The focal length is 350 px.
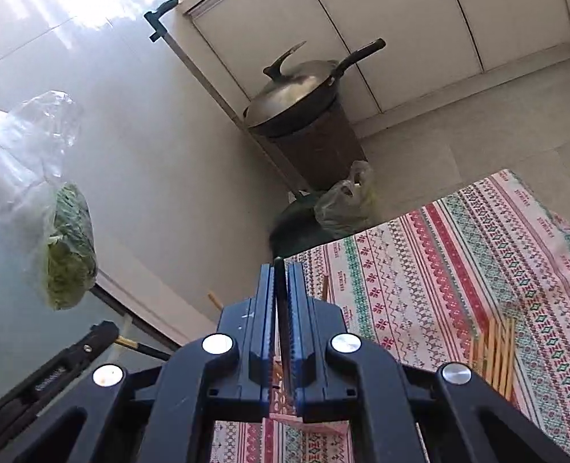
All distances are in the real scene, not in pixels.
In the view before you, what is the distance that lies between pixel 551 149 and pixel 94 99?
1.14m

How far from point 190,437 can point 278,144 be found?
0.99 m

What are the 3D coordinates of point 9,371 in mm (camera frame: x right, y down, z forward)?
(-321, 179, 297)

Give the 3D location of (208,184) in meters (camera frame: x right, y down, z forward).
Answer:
(-0.198, -0.121, 0.898)

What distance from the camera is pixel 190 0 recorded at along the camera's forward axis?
0.92m

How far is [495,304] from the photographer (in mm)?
369

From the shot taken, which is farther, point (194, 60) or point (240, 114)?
point (240, 114)

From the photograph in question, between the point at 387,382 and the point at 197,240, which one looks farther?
the point at 197,240

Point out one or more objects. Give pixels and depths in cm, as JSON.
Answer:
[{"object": "patterned tablecloth", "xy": [545, 298], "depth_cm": 33.7}, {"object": "brown bin", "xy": [311, 103], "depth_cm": 86.5}]

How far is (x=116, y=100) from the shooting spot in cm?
67.4

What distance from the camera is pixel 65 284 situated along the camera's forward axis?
31.6 centimetres

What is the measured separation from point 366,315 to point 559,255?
28.0cm

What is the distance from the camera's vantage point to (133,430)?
0.07 meters

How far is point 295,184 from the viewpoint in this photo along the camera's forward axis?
1.06 meters

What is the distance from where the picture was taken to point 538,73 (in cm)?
91.9

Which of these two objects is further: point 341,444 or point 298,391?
point 341,444

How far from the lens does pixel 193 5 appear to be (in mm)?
938

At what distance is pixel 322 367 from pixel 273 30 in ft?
3.69
